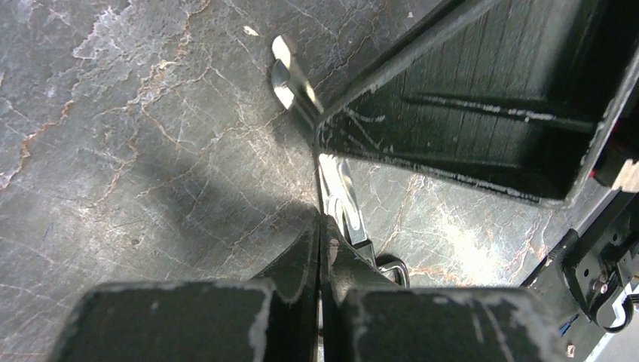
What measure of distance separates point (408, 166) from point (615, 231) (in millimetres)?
248

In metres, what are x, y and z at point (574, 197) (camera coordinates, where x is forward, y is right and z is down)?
(0.089, 0.069, 0.004)

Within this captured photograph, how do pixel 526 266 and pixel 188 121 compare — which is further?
pixel 526 266

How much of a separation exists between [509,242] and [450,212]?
6.0 centimetres

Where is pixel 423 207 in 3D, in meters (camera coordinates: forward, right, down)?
(0.179, 0.054, 0.014)

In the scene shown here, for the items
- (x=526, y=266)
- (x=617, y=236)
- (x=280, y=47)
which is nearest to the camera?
(x=280, y=47)

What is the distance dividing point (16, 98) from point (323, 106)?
0.353 ft

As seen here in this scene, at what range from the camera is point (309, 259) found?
9.4 centimetres

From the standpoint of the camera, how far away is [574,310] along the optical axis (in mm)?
257

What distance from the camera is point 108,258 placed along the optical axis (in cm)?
12.0

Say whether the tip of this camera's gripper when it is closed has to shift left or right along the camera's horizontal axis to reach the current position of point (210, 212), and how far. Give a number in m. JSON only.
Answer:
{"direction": "left", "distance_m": 0.045}

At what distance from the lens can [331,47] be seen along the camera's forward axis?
0.472 ft

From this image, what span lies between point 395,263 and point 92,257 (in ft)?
0.45

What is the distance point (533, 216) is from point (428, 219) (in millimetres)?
92

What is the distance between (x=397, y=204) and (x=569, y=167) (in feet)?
0.29

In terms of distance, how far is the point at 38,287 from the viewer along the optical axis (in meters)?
0.11

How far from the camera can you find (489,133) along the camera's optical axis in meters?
0.10

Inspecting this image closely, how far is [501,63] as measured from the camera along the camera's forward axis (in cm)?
9.0

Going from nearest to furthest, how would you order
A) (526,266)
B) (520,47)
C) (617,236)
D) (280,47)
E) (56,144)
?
(520,47), (56,144), (280,47), (526,266), (617,236)

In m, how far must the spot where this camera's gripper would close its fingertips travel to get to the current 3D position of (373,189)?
0.03

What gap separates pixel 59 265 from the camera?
0.11 metres

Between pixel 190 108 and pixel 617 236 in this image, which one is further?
pixel 617 236

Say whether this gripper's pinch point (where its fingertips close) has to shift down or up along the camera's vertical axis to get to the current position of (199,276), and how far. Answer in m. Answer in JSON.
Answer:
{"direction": "down", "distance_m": 0.021}

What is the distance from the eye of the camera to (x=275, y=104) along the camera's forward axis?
0.451ft

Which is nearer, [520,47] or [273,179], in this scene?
[520,47]

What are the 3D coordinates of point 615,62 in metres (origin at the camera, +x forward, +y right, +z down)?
(0.075, 0.067, -0.028)

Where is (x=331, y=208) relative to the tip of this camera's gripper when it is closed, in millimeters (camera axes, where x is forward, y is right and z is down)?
(5, 5, -6)
